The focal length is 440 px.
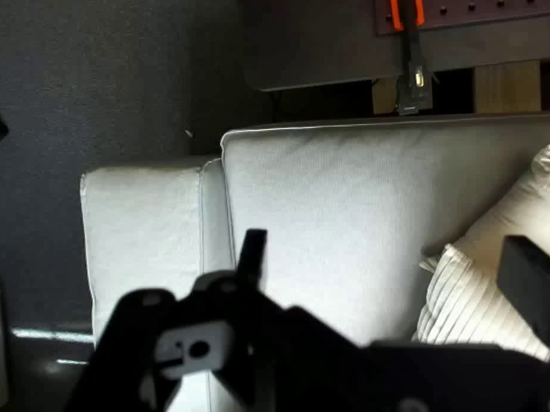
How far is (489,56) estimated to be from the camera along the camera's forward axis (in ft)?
2.211

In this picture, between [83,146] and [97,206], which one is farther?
[83,146]

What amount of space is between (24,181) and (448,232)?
1.422 m

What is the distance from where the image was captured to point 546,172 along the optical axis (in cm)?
61.0

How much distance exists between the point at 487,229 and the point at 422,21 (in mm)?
342

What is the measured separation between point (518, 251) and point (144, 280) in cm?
75.7

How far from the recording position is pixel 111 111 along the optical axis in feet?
4.696

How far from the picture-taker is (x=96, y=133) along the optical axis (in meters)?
1.458

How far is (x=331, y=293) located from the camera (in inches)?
32.20

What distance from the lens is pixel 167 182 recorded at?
780mm

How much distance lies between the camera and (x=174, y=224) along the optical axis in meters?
0.784

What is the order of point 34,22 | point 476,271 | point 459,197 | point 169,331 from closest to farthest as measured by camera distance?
point 169,331 → point 476,271 → point 459,197 → point 34,22

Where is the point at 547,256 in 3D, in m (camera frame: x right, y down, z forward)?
(0.087, 0.016, 0.135)

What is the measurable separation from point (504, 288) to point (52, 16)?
1.626 meters

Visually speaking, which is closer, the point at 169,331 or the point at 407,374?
the point at 407,374

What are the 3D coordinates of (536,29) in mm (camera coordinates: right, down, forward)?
(400, -270, 652)

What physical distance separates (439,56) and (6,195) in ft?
4.945

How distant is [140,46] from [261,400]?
1.442 meters

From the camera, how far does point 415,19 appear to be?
675mm

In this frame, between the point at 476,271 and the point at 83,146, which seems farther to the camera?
the point at 83,146

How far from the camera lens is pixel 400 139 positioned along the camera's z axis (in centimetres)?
75.5

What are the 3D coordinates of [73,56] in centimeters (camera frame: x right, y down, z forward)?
(-64.3, -48.0, 143.0)

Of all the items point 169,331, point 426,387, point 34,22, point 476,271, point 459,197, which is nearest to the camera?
point 426,387
